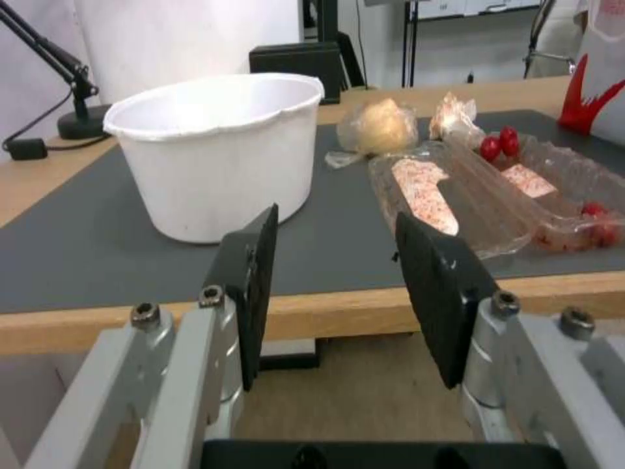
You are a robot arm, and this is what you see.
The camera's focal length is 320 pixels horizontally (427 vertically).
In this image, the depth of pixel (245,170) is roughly 27.7 centimeters.
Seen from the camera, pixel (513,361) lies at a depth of 7.2 centimeters.
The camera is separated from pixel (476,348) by 8.3 centimeters.
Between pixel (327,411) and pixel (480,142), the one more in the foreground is pixel (480,142).
